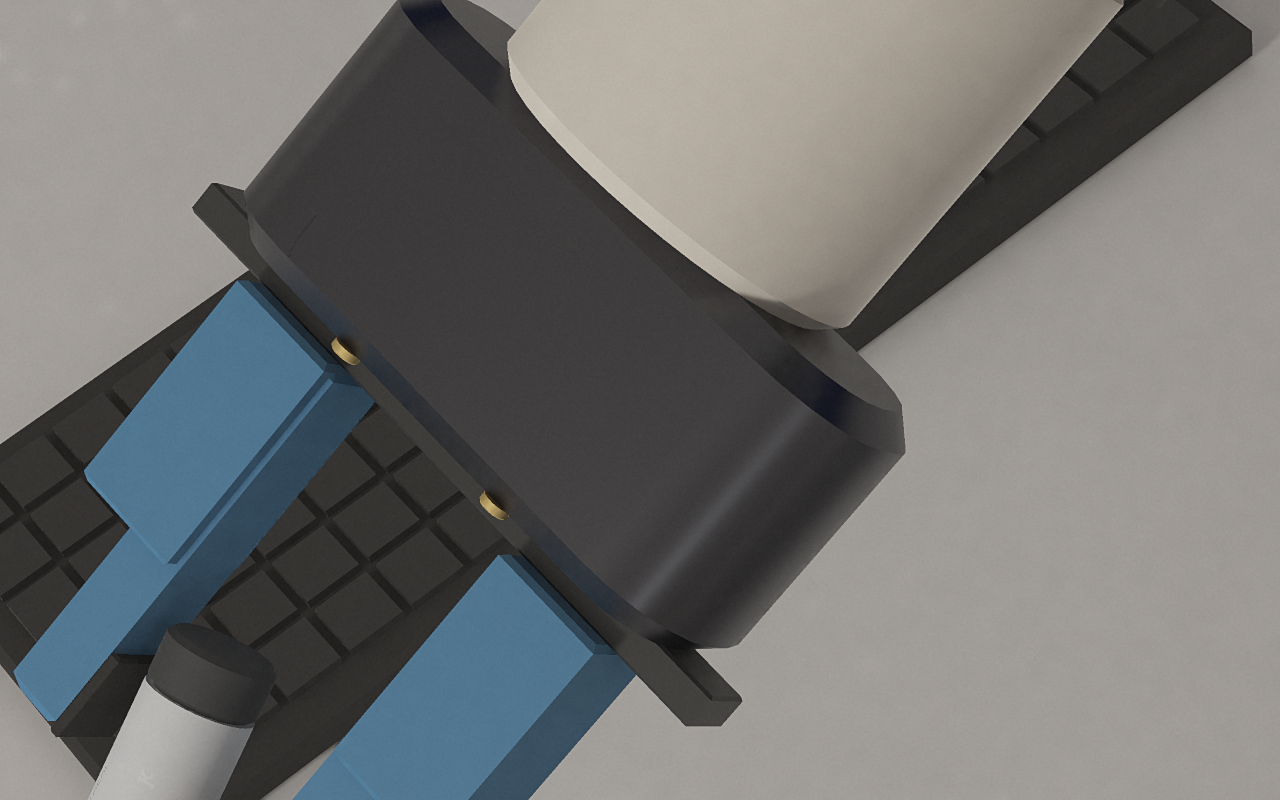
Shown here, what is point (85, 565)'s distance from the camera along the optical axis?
876mm

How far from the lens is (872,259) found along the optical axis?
493mm

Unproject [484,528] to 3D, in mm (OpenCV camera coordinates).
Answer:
(-39, 32, 863)

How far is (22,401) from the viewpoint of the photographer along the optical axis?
932 millimetres

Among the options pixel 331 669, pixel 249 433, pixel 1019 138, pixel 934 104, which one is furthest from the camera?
pixel 1019 138

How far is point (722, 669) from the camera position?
84.8 centimetres

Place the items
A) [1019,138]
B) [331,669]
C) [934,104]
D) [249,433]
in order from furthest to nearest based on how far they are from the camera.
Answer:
[1019,138], [331,669], [249,433], [934,104]

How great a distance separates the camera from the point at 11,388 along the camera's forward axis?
93.5 centimetres

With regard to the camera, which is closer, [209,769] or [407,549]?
[209,769]

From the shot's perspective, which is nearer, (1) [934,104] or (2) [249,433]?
(1) [934,104]

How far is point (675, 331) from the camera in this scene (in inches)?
19.14

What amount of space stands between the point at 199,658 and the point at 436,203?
81 millimetres

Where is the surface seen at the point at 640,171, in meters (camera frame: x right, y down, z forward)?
(0.000, -0.032, 0.479)

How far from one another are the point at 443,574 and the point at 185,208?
0.162m

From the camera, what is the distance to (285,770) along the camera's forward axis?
0.845 meters

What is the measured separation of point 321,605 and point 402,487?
3.9cm

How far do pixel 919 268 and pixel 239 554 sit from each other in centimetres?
38.0

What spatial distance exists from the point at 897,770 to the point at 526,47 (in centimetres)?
36.6

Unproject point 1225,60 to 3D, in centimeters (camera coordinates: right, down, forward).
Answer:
(15.6, -9.0, 92.3)

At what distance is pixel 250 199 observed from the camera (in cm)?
52.0

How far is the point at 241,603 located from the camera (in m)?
0.862

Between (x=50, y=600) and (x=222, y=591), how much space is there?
44 millimetres

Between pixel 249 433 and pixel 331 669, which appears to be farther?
pixel 331 669
